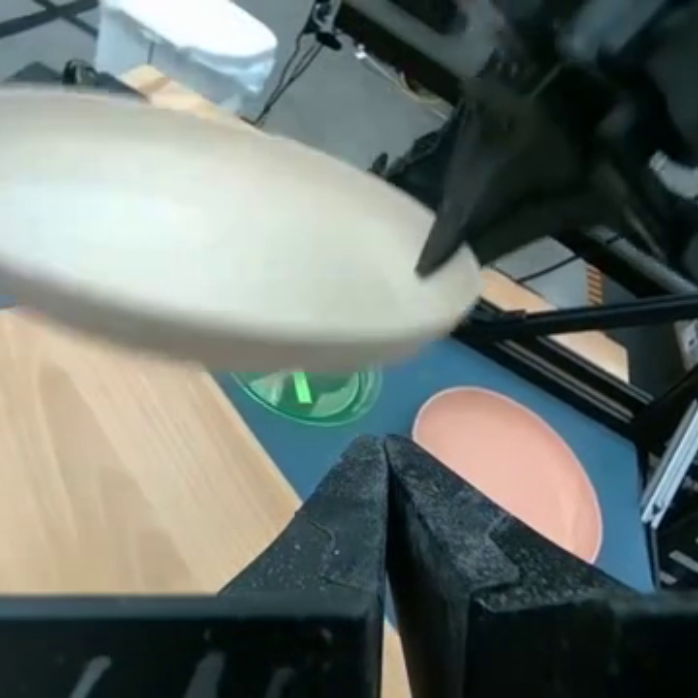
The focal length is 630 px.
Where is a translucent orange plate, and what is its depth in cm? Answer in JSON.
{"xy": [477, 429], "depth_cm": 59.9}
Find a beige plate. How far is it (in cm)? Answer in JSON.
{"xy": [190, 235], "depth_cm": 22.1}
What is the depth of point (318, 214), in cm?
26.5
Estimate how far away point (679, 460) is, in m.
0.636
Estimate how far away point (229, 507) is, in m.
0.404
